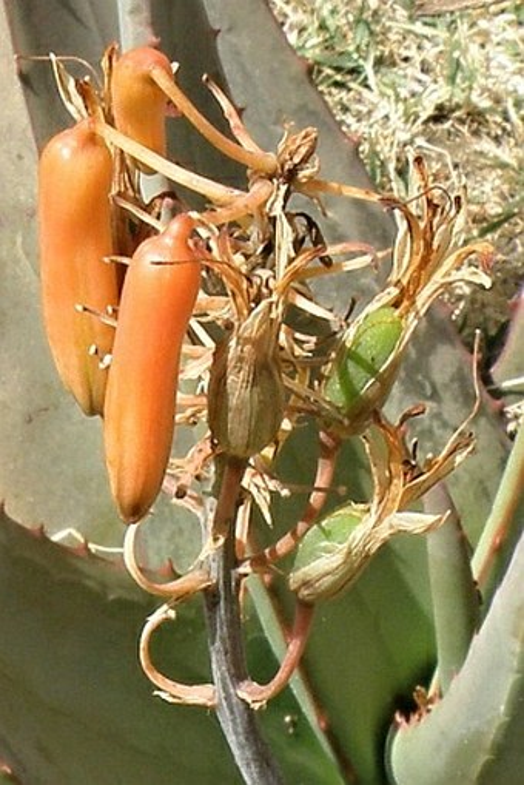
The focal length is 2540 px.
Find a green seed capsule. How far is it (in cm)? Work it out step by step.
Pixel: (364, 364)
Edge pixels: (344, 415), (389, 306)
Size in the image = √((389 − 344)² + (415 − 306)²) = 118 px
Actual size ≈ 1.4 cm
Depth = focal length × actual size ÷ size in the image = 2540 × 1.4 ÷ 118 = 30.1 cm
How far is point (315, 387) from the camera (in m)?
0.302
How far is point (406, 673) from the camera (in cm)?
42.4
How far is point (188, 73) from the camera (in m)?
0.412
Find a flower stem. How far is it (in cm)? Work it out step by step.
Pixel: (233, 643)
Edge pixels: (227, 458), (245, 782)
Size in the image = √((245 − 227)² + (782 − 458)²) = 324 px
Actual size ≈ 3.9 cm
Depth = focal length × actual size ÷ size in the image = 2540 × 3.9 ÷ 324 = 30.6 cm
